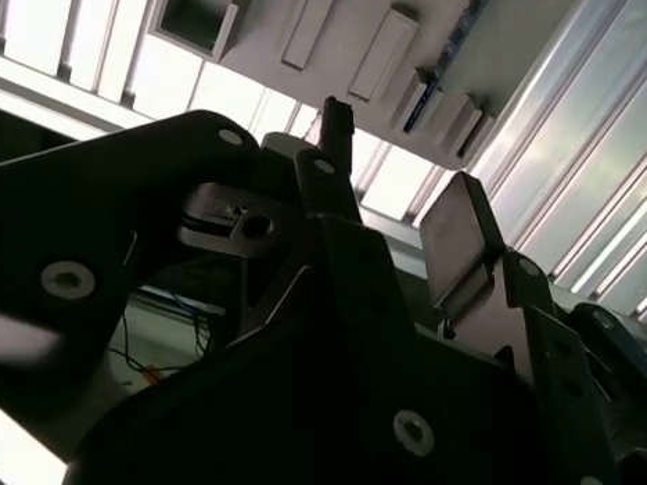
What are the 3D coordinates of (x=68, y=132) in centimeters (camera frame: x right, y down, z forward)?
(-16.5, -7.2, 36.0)

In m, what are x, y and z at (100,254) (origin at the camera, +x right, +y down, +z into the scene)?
(-0.030, 0.001, 0.077)

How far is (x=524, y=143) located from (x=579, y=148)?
0.04m

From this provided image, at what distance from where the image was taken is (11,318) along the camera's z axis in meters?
0.07

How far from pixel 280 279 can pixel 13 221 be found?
0.146ft

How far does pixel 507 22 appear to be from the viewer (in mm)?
294

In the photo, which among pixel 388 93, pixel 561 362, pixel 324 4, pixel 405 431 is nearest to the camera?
pixel 405 431

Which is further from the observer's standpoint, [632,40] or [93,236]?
[632,40]

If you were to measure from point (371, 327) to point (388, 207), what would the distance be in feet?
0.98

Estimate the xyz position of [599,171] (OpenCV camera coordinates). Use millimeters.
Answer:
(181, -47, 346)

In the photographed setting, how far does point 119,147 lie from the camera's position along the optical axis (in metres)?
0.10

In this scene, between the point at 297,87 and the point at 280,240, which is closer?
the point at 280,240

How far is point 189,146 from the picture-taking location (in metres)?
0.10

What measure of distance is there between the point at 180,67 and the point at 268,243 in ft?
0.85

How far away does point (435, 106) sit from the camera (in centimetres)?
30.2

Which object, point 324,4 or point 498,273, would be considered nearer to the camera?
point 498,273

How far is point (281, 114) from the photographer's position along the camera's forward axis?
343mm

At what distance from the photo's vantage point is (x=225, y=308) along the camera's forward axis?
4.116 ft

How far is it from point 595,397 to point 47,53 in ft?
1.16

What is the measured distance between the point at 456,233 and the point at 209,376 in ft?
0.28

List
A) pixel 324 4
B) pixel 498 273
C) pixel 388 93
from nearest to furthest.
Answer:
pixel 498 273
pixel 324 4
pixel 388 93

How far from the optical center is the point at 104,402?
2.89 inches

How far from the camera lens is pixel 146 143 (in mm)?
100
